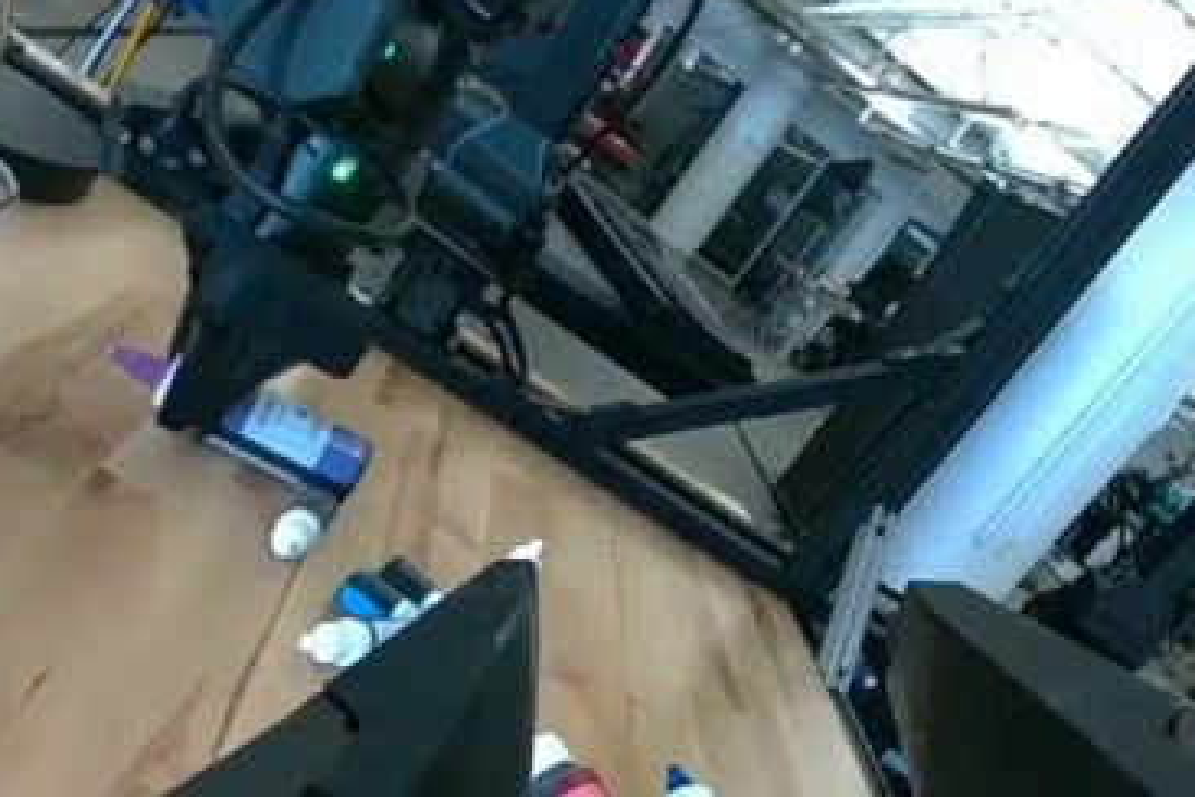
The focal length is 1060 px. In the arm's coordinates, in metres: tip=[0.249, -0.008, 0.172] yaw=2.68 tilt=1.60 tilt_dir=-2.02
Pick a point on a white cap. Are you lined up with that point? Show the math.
White cap: pixel (298, 527)
Spot straight below the gripper: below the image
Offset right in the image ≈ -0.048 m
Offset up in the image ≈ 0.278 m
Image right, in the arm's axes = (cos(yaw), sin(yaw)) = (cos(2.68), sin(2.68)) = (-0.895, 0.445)
Image up, in the arm's axes = (-sin(yaw), cos(yaw)) = (-0.445, -0.895)
Move = offset right × image right + offset up × image up = -0.048 × (-0.895, 0.445) + 0.278 × (-0.445, -0.895) = (-0.081, -0.270) m
New position = tip + move = (0.249, -0.008) + (-0.081, -0.270) = (0.168, -0.278) m
Length of the move = √((-0.081)² + (-0.270)²) = 0.282 m
Lined up (within 0.02 m)? 0.282 ≥ 0.02, so no
